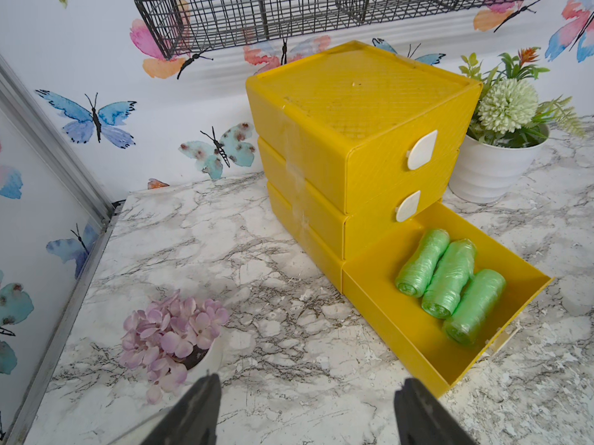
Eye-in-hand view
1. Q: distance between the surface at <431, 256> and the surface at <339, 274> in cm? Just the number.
13.1
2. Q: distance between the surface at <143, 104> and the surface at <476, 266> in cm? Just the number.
58.1
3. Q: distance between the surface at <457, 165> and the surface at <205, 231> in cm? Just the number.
43.9
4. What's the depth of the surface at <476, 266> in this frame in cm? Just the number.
38.4
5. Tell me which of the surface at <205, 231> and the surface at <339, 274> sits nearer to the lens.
surface at <339, 274>
